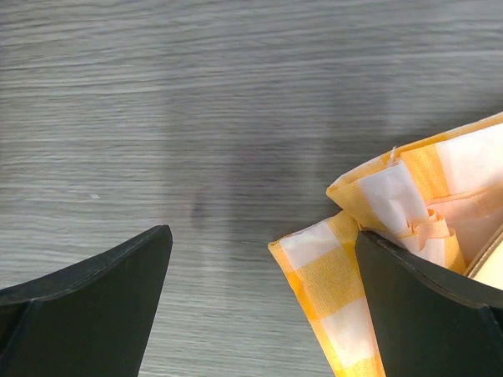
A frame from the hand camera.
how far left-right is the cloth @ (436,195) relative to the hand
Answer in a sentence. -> That's 7.0 cm right.
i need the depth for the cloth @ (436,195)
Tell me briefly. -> 12.9 cm.
